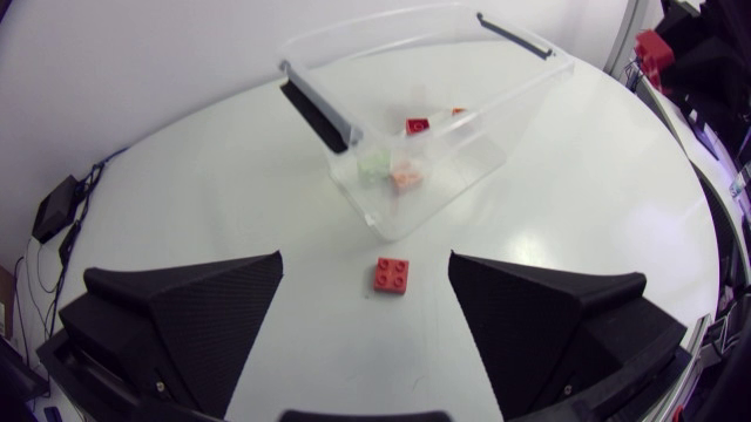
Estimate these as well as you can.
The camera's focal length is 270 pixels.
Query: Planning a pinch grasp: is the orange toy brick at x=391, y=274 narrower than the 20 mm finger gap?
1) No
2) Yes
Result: 1
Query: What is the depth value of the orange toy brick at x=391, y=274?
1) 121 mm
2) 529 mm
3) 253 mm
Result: 3
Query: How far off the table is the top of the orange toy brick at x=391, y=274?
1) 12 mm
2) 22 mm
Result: 2
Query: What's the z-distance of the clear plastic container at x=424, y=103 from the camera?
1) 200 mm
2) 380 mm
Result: 2
